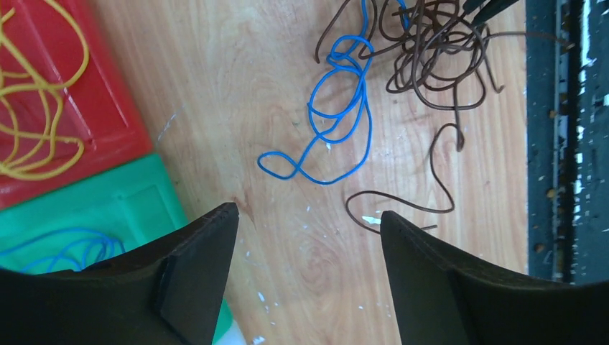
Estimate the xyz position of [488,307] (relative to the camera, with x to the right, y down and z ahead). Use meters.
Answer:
(0.035, 0.026, 0.061)

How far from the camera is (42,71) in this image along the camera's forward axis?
0.443 ft

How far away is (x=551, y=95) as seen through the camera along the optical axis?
222mm

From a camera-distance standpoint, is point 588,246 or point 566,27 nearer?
point 566,27

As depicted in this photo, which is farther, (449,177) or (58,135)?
(449,177)

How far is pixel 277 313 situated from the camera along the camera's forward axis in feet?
0.787

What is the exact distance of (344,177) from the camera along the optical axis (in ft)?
0.696

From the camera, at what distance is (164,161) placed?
19.8 centimetres

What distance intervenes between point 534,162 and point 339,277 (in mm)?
179

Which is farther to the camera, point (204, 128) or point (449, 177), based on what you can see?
point (449, 177)

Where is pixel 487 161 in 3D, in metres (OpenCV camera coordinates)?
(0.126, -0.010, 0.218)

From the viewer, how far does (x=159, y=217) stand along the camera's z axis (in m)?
0.169

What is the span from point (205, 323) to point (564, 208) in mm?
278

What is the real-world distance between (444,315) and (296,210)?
5.65 inches

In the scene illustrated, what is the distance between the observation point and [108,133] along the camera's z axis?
0.150m

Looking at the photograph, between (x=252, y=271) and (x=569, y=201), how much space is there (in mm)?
251

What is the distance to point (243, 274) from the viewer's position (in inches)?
8.94
